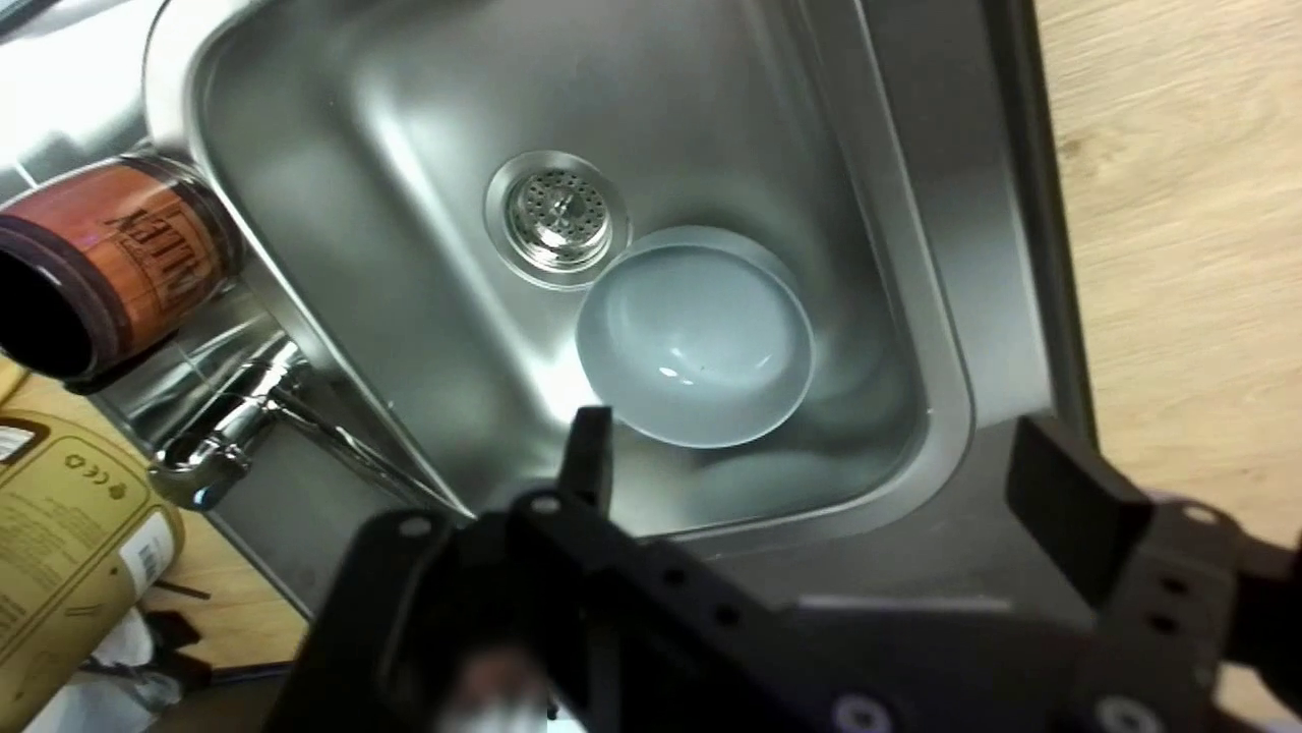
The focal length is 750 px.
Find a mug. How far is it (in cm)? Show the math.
Pixel: (153, 243)
Edge pixels: (47, 182), (158, 345)
Size in pixels = √((158 − 47)² + (345 − 182)²) = 197 px
True size ≈ 10.3 cm
Depth = focal length × true size ÷ size in pixels = 750 × 10.3 ÷ 197 = 39.2 cm
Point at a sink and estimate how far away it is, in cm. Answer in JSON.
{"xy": [693, 113], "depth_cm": 49.7}
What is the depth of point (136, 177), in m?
0.414
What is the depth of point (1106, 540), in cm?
12.6
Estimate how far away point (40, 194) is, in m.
0.390
